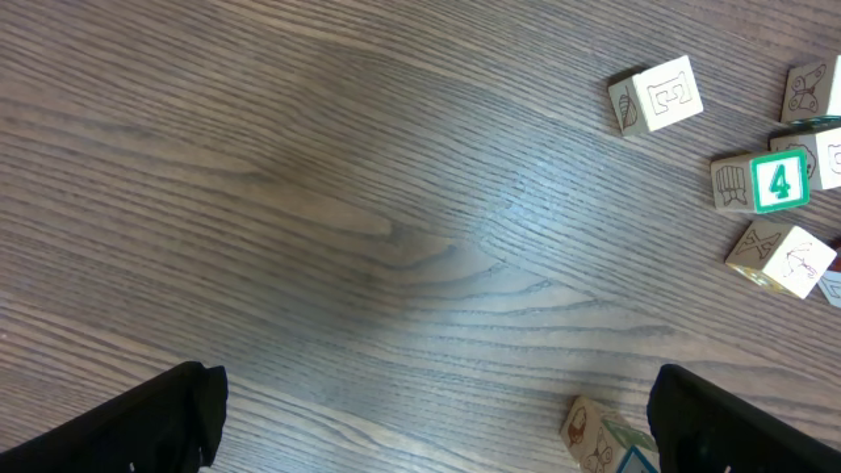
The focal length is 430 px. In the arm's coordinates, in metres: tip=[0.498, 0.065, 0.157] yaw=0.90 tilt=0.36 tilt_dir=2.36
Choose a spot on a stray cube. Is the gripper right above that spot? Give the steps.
Stray cube: pixel (812, 86)
Spot straight below the gripper: (409, 268)
Offset right in the image: about 0.217 m
Offset up in the image: about 0.106 m
Image right, in the arm's axes = (cos(yaw), sin(yaw)) = (cos(0.90), sin(0.90)) = (0.622, 0.783)
Image up, in the arm's axes = (-sin(yaw), cos(yaw)) = (-0.783, 0.622)
Move = offset right * image right + offset up * image up = 0.217 * (0.622, 0.783) + 0.106 * (-0.783, 0.622) = (0.052, 0.236) m
Goal = tip + move = (0.498, 0.065) + (0.052, 0.236) = (0.550, 0.301) m
Length of the move = sqrt(0.052^2 + 0.236^2) = 0.242 m
Lined up (within 0.02 m)? 0.242 >= 0.02, so no
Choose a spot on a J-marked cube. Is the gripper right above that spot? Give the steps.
J-marked cube: pixel (655, 99)
Spot straight below the gripper: (409, 268)
Offset right in the image: about 0.124 m
Offset up in the image: about 0.095 m
Image right, in the arm's axes = (cos(yaw), sin(yaw)) = (cos(0.90), sin(0.90)) = (0.622, 0.783)
Image up, in the arm's axes = (-sin(yaw), cos(yaw)) = (-0.783, 0.622)
Move = offset right * image right + offset up * image up = 0.124 * (0.622, 0.783) + 0.095 * (-0.783, 0.622) = (0.003, 0.156) m
Goal = tip + move = (0.498, 0.065) + (0.003, 0.156) = (0.501, 0.221) m
Length of the move = sqrt(0.003^2 + 0.156^2) = 0.156 m
Lined up (within 0.02 m)? 0.156 >= 0.02, so no
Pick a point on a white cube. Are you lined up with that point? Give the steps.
White cube: pixel (819, 143)
Spot straight below the gripper: (409, 268)
Offset right in the image: about 0.213 m
Offset up in the image: about 0.074 m
Image right, in the arm's axes = (cos(yaw), sin(yaw)) = (cos(0.90), sin(0.90)) = (0.622, 0.783)
Image up, in the arm's axes = (-sin(yaw), cos(yaw)) = (-0.783, 0.622)
Move = offset right * image right + offset up * image up = 0.213 * (0.622, 0.783) + 0.074 * (-0.783, 0.622) = (0.075, 0.213) m
Goal = tip + move = (0.498, 0.065) + (0.075, 0.213) = (0.573, 0.278) m
Length of the move = sqrt(0.075^2 + 0.213^2) = 0.226 m
Lined up (within 0.02 m)? 0.226 >= 0.02, so no
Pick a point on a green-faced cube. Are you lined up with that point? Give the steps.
Green-faced cube: pixel (760, 181)
Spot straight below the gripper: (409, 268)
Offset right in the image: about 0.185 m
Offset up in the image: about 0.053 m
Image right, in the arm's axes = (cos(yaw), sin(yaw)) = (cos(0.90), sin(0.90)) = (0.622, 0.783)
Image up, in the arm's axes = (-sin(yaw), cos(yaw)) = (-0.783, 0.622)
Move = offset right * image right + offset up * image up = 0.185 * (0.622, 0.783) + 0.053 * (-0.783, 0.622) = (0.074, 0.178) m
Goal = tip + move = (0.498, 0.065) + (0.074, 0.178) = (0.572, 0.243) m
Length of the move = sqrt(0.074^2 + 0.178^2) = 0.193 m
Lined up (within 0.02 m)? 0.193 >= 0.02, so no
